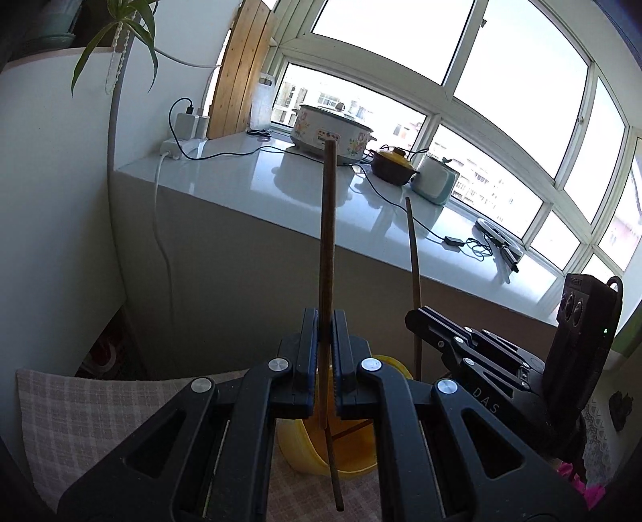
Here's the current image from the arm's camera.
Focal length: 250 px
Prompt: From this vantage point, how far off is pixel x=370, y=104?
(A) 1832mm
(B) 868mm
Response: (B)

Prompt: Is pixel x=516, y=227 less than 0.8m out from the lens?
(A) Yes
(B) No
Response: (B)

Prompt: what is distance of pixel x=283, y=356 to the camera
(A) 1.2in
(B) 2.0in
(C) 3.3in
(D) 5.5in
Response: (C)

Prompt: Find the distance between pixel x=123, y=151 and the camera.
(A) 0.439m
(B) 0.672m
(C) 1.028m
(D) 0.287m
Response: (D)

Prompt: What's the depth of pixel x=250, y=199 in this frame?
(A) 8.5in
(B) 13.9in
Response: (B)

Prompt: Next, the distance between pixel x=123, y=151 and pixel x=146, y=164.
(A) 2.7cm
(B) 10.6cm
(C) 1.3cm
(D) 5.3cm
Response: (D)

